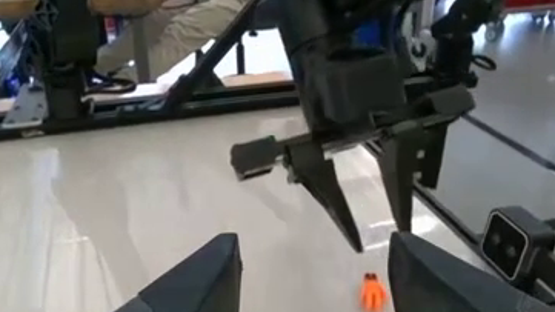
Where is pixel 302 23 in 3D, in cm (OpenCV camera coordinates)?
(1.8, -9.6, 36.8)

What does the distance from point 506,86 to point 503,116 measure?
0.550 metres

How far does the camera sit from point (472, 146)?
2264 mm

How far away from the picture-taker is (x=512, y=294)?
2.97 inches

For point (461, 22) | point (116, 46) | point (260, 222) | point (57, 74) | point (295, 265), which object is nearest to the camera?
point (295, 265)

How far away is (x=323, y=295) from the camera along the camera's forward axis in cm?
40.4

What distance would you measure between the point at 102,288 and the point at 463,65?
64.2cm

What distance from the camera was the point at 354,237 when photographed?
14.59 inches

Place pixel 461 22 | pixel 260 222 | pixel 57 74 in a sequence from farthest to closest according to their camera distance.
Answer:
1. pixel 461 22
2. pixel 57 74
3. pixel 260 222

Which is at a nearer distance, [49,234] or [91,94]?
[49,234]

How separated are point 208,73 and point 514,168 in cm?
176.7

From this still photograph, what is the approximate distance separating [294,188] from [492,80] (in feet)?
9.646

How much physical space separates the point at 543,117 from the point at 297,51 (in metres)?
2.580

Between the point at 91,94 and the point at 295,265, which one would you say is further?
the point at 91,94

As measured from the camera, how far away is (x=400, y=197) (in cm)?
37.0

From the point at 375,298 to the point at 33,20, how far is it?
52.7 cm

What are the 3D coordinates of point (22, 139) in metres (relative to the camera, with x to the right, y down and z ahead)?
(-0.347, -0.023, 0.669)

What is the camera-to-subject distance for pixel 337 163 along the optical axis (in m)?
0.607

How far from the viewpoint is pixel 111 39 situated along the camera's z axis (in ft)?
6.524

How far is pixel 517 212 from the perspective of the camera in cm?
40.6

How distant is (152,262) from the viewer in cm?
44.0

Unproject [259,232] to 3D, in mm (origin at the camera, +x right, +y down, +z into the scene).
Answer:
(-18, 75, 483)

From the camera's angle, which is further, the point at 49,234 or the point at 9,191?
the point at 9,191
